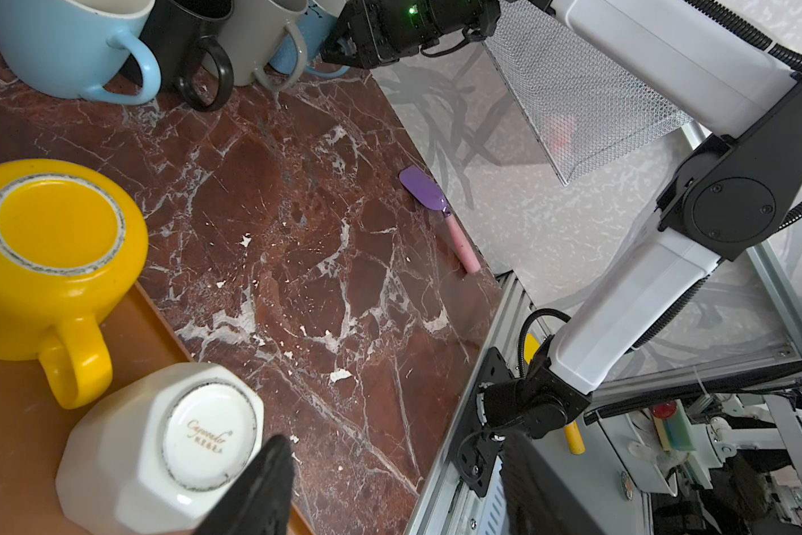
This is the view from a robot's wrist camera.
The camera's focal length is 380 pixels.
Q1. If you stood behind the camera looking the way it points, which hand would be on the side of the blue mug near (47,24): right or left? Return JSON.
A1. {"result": "left"}

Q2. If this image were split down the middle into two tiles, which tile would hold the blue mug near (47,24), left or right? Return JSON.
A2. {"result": "left"}

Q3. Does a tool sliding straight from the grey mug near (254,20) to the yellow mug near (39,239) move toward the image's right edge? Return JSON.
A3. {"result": "no"}

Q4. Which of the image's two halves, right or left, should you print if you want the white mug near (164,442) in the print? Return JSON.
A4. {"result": "left"}

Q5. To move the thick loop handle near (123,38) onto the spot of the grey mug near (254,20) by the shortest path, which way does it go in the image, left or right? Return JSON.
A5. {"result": "right"}

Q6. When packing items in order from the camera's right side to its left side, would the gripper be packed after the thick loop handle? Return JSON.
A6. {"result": "no"}

